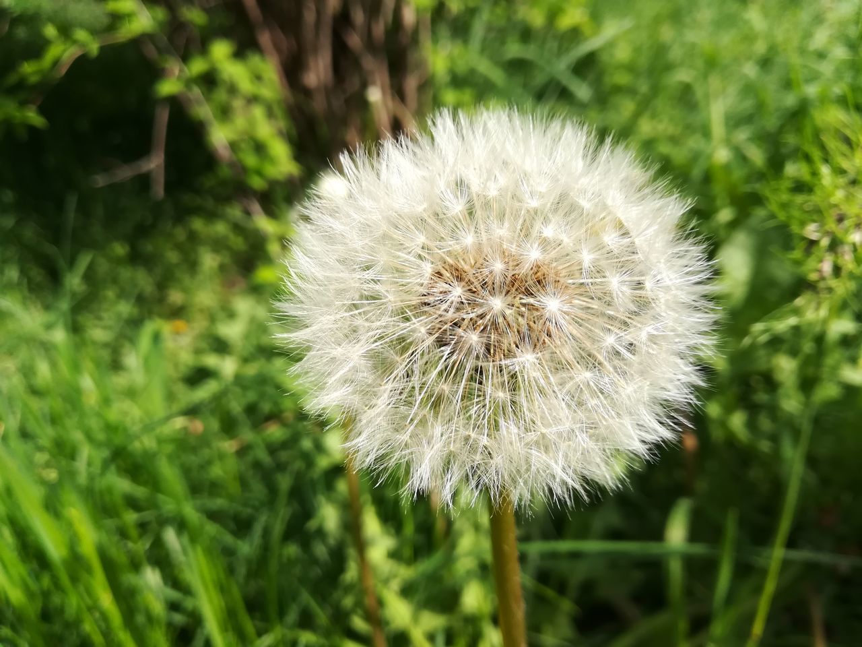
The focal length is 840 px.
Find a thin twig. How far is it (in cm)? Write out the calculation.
Location: (160, 145)
Edges: (155, 199), (169, 69)
Apparent span = sqrt((169 - 155)**2 + (199 - 69)**2) = 131 px
Actual span ~ 8.0 cm
Depth = focal length * actual span / apparent span = 840 * 8.0 / 131 = 51.3 cm
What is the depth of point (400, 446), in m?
0.25
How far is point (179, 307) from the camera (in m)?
0.53
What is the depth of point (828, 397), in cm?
33.5
